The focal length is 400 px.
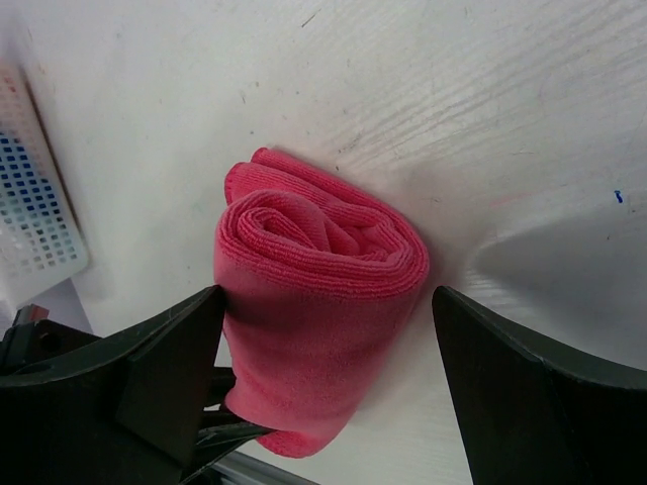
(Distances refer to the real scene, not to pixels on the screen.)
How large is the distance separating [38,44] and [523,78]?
1.704 ft

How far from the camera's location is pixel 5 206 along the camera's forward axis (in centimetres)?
46.5

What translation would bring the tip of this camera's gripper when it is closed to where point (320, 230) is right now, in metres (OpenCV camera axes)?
(-0.003, -0.025, 0.005)

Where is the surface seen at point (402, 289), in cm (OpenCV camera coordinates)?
(2.5, 1.4, 14.1)

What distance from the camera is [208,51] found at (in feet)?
0.758

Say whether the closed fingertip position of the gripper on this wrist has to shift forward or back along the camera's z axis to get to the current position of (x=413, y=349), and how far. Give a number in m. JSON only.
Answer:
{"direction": "forward", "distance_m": 0.043}

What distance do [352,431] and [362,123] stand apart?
18.6 cm

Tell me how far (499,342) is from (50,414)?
89 millimetres

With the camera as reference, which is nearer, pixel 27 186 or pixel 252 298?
pixel 252 298

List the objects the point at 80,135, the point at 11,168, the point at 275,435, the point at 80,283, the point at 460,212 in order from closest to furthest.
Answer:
1. the point at 460,212
2. the point at 275,435
3. the point at 80,135
4. the point at 11,168
5. the point at 80,283

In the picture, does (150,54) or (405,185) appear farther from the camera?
(150,54)

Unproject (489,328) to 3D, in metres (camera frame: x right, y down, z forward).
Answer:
(0.040, 0.020, 0.100)

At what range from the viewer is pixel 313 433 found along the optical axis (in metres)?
0.186

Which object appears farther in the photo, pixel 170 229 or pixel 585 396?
pixel 170 229

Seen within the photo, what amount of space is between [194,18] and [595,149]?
0.729 feet

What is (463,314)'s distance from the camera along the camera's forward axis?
119 mm

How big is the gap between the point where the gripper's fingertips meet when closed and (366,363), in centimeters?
3.1

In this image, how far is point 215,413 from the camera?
0.187m

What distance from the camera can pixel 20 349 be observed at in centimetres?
15.9

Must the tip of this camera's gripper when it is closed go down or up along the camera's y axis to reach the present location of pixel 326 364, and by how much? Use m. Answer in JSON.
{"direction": "down", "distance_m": 0.025}

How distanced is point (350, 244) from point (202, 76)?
15.6 cm

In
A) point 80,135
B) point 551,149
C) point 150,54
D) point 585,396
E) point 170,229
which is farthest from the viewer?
point 80,135

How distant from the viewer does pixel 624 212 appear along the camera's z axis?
118 mm

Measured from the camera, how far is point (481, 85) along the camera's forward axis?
135mm

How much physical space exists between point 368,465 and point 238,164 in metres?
0.200

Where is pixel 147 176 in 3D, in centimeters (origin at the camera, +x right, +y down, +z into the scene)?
(-15.9, -6.3, 34.1)

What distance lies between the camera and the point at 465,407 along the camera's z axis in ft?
0.384
